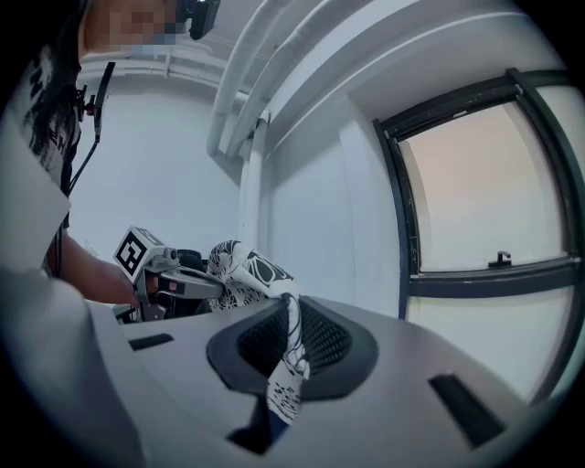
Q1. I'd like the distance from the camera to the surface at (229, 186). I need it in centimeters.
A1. Roughly 116.4 cm.

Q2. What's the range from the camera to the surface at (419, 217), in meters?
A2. The surface at (419, 217) sits about 0.517 m away.

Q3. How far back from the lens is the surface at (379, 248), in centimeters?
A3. 37.9 cm from the camera.

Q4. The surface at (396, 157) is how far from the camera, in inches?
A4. The camera is 21.2 in from the surface at (396, 157).

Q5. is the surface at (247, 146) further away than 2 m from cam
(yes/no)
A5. no

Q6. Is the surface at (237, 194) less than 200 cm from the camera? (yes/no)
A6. yes

